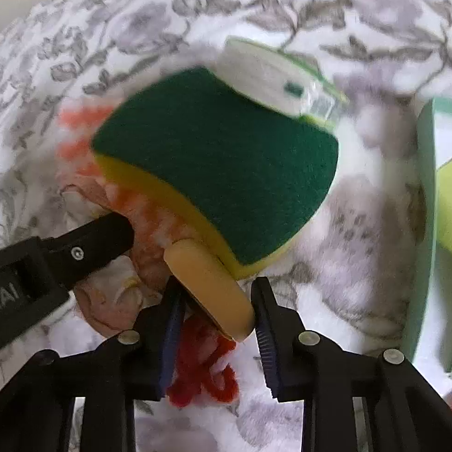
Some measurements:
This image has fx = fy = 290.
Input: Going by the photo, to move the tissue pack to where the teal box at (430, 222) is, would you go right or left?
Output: right
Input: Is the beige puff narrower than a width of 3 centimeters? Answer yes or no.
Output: yes
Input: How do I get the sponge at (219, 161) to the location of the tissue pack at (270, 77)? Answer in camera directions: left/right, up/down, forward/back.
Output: right 2.0 centimeters, then up 3.4 centimeters, then back 0.5 centimeters
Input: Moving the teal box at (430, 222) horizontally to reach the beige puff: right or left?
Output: left
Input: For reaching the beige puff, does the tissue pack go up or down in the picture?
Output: down
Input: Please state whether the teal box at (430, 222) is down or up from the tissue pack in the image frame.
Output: down
